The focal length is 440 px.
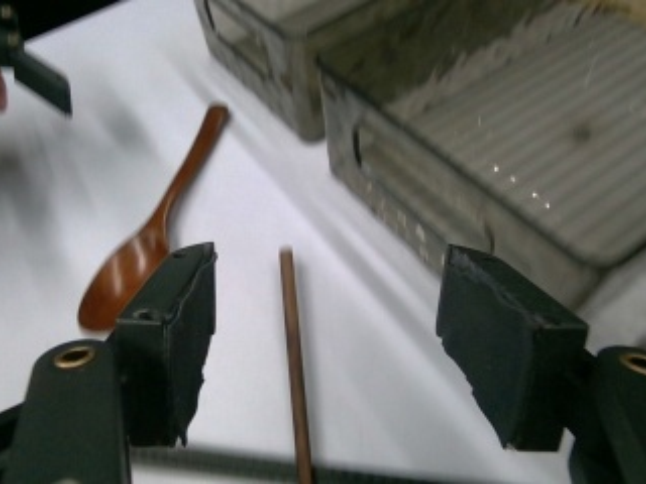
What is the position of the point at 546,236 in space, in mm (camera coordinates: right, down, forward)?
(68, -2, 141)

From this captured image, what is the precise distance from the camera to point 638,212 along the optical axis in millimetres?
231

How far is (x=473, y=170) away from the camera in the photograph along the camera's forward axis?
258mm

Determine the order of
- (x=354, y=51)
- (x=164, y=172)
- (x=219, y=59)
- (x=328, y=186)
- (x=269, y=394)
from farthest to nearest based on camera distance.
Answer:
(x=219, y=59) → (x=164, y=172) → (x=328, y=186) → (x=354, y=51) → (x=269, y=394)

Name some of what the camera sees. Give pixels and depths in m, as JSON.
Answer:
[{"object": "brown chopstick", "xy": [293, 366], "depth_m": 0.200}]

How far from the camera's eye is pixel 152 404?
70 millimetres

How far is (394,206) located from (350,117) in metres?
0.048

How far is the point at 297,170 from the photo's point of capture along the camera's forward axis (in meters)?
0.273

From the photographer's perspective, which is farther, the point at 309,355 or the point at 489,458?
the point at 309,355

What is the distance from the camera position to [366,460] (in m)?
0.177

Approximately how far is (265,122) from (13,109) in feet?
0.753

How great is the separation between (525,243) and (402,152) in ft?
0.193

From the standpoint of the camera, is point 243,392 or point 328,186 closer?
point 243,392

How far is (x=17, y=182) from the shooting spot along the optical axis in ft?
0.974

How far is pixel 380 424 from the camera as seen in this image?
185 millimetres

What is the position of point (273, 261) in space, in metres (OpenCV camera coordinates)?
(-0.027, 0.010, 0.236)

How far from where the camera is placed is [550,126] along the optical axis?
0.892 ft
